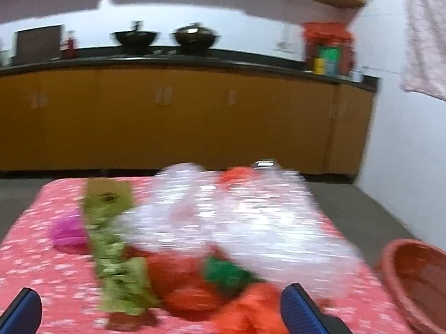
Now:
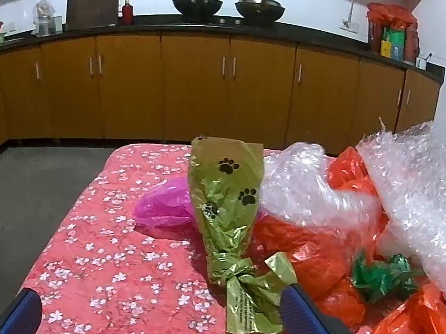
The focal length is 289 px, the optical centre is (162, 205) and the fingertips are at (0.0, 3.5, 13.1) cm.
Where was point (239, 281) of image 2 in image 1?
[115, 279]
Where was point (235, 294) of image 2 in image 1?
[111, 287]
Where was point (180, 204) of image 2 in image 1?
[82, 227]
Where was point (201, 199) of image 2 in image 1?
[88, 222]
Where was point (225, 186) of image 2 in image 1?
[110, 211]
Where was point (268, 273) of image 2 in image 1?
[131, 272]
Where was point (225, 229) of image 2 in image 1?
[106, 243]
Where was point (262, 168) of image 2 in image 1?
[132, 197]
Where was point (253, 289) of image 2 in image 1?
[124, 284]
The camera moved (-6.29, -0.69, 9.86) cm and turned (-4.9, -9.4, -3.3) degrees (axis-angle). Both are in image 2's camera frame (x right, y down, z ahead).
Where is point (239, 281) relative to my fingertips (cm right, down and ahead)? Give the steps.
Match in image 1: (115, 279)
Lens distortion: too large to triangulate
Depth by eye: about 20.7 cm
Right of the camera: about 5.8 cm
Down from the camera: about 5.7 cm
Offset = (right, down, depth) - fingertips = (5.8, 5.7, 20.7) - (0.0, 3.5, 13.1) = (5.8, 2.2, 7.6) cm
Between the fingers? no
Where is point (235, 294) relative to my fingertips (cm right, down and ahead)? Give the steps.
Match in image 1: (111, 287)
Lens distortion: too large to triangulate
Depth by eye: about 20.1 cm
Right of the camera: about 5.4 cm
Down from the camera: about 6.5 cm
Offset = (right, down, depth) - fingertips = (5.4, 6.5, 20.1) - (0.0, 3.5, 13.1) = (5.4, 3.0, 7.0) cm
Between the fingers? no
